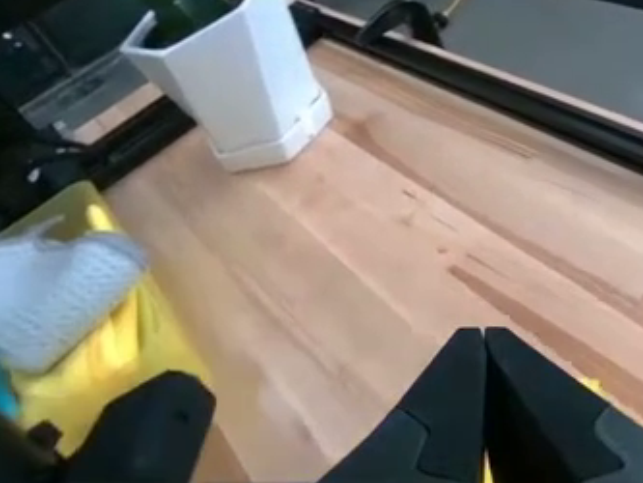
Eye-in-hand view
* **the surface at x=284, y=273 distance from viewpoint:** 0.501 meters
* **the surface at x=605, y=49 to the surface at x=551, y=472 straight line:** 2.276 meters
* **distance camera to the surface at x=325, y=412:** 0.393 meters
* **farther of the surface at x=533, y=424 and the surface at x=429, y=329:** the surface at x=429, y=329
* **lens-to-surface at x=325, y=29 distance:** 0.759 meters
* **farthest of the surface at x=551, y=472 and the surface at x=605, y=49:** the surface at x=605, y=49
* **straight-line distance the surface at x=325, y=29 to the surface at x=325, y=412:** 0.512 meters
